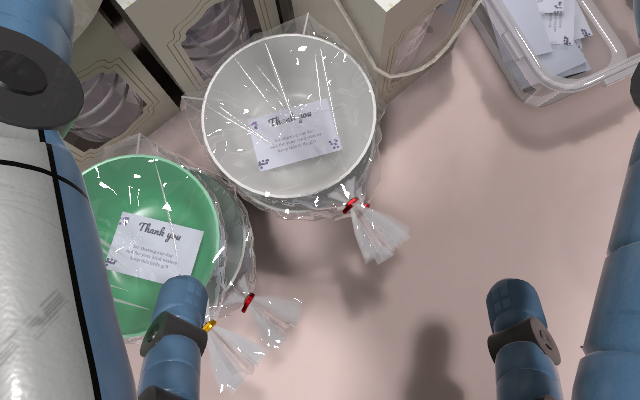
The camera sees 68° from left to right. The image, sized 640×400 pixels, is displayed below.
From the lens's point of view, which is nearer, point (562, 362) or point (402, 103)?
point (562, 362)

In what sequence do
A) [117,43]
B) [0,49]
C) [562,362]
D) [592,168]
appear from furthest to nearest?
[592,168] > [562,362] > [117,43] > [0,49]

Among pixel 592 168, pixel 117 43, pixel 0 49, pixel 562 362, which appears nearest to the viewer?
pixel 0 49

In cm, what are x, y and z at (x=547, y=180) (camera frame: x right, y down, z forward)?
(14.0, -1.2, 28.9)

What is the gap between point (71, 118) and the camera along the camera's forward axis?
0.211 ft

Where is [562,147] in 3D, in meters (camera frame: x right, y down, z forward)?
(0.151, -0.033, 0.294)

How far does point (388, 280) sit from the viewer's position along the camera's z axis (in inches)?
11.05

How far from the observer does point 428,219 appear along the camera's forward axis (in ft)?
0.94

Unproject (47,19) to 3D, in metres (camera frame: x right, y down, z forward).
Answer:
(-0.042, -0.028, 0.072)

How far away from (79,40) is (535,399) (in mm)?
225

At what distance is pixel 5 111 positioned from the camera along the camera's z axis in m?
0.06

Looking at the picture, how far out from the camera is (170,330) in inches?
6.03

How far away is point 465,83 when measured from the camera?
0.31 metres

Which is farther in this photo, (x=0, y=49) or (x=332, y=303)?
(x=332, y=303)

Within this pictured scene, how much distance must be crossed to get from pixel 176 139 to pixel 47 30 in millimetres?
243

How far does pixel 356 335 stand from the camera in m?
0.28

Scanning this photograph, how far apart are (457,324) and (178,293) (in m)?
0.17

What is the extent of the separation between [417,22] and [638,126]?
0.17 meters

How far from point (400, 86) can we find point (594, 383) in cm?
26.4

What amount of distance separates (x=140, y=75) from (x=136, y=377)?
17.3 cm

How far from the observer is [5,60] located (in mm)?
61

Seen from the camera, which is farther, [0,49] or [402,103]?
[402,103]

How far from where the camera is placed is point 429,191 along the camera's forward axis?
0.957ft
